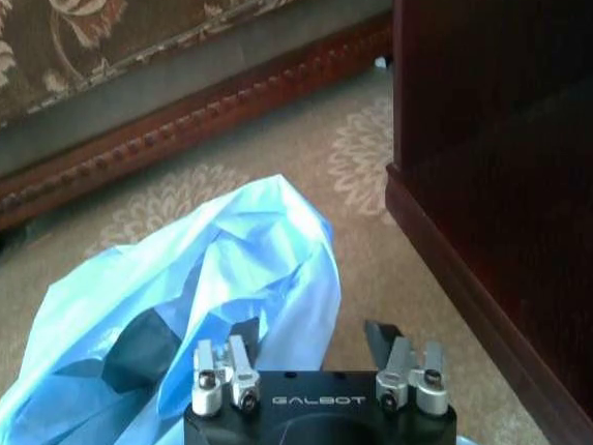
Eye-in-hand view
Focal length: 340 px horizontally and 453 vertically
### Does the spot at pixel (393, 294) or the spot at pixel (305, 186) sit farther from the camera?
the spot at pixel (305, 186)

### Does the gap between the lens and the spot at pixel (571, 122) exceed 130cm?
no

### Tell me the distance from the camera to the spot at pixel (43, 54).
approx. 59.3cm

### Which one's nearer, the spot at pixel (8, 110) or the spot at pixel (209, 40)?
the spot at pixel (8, 110)

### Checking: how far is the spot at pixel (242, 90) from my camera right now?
approx. 82.0cm

